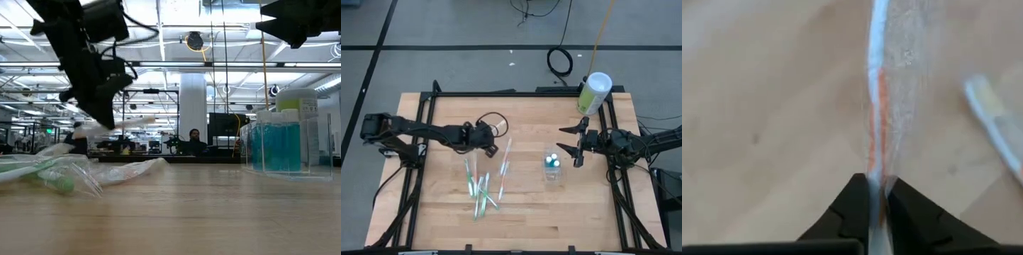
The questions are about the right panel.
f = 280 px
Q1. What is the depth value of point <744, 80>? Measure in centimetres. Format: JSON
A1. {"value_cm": 21.3}

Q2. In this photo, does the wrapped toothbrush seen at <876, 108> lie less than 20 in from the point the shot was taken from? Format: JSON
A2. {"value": true}

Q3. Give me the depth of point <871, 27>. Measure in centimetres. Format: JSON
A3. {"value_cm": 22.1}

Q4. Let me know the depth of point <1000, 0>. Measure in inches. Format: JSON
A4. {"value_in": 8.7}

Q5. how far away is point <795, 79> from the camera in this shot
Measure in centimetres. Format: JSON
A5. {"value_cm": 21.1}

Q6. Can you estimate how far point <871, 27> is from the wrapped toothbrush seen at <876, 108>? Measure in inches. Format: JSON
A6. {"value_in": 2.7}

